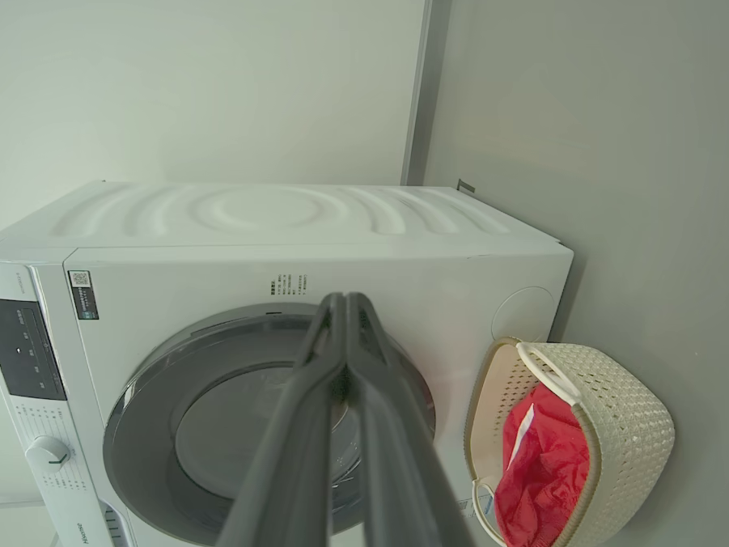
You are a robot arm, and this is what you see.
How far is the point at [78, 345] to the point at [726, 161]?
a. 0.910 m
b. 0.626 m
b
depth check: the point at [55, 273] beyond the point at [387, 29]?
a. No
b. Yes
a
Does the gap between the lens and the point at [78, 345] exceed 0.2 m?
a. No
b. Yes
b
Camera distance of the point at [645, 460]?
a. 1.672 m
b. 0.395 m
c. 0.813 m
b
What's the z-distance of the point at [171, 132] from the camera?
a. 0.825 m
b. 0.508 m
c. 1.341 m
a
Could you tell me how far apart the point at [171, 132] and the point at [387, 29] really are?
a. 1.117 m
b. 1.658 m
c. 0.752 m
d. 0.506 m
d
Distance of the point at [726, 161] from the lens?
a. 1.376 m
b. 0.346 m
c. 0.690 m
b
